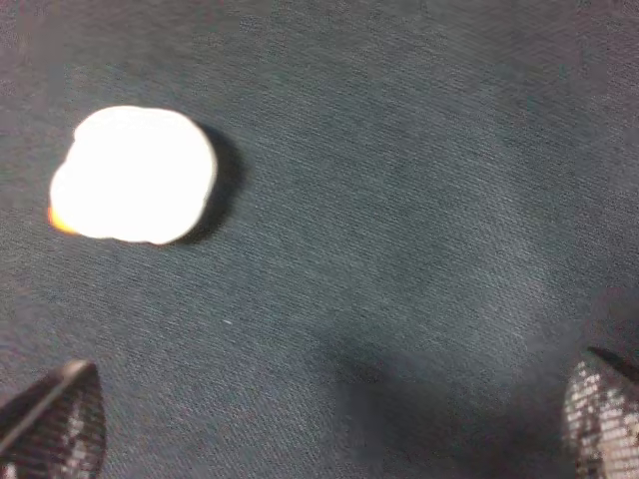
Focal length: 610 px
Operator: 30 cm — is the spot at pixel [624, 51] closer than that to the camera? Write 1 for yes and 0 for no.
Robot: 1
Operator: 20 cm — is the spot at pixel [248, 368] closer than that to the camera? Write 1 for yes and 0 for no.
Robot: 0
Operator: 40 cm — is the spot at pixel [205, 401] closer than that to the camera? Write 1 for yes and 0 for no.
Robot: 1
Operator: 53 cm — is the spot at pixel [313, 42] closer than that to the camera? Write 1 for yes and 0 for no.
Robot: 1
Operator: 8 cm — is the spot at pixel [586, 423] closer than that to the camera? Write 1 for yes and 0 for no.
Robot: 0
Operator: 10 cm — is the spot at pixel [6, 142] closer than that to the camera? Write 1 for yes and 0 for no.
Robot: 0
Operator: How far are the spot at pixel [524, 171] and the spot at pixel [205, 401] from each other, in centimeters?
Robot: 15.1
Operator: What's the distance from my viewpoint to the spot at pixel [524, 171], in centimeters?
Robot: 22.7
